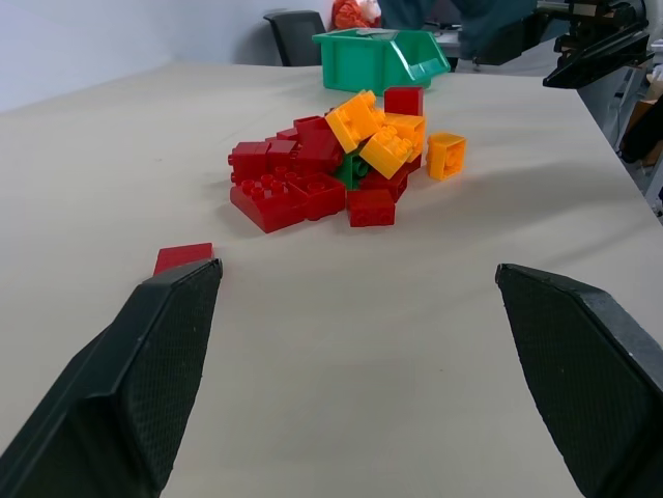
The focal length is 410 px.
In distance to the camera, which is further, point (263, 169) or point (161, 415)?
point (263, 169)

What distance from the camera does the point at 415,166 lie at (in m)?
0.384

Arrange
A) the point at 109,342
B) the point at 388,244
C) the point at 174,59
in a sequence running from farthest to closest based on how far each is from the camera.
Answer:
the point at 174,59
the point at 388,244
the point at 109,342

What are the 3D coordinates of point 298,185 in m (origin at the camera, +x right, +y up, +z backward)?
(-0.025, 0.051, -0.316)

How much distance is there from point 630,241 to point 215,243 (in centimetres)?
29.5

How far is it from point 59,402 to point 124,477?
1.6cm

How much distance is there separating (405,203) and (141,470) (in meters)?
0.294

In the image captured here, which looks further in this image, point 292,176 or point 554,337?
point 292,176

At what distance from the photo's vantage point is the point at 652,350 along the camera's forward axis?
2.46 inches

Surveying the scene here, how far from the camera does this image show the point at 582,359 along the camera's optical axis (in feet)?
0.229

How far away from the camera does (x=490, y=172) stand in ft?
1.262

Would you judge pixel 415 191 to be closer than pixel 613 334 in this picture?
No

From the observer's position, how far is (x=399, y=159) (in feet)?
1.035

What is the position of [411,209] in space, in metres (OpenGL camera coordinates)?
(0.064, 0.033, -0.326)

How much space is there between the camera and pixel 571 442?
2.79 inches

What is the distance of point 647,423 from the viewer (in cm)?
5.8

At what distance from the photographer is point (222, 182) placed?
0.372 meters

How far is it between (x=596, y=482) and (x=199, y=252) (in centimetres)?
24.9

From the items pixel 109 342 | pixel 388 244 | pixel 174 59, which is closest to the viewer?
pixel 109 342

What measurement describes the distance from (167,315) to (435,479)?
119 millimetres

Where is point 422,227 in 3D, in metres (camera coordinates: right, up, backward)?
(0.067, 0.017, -0.304)

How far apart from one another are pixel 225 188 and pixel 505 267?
0.990 ft

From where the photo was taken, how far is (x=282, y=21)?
1120 millimetres
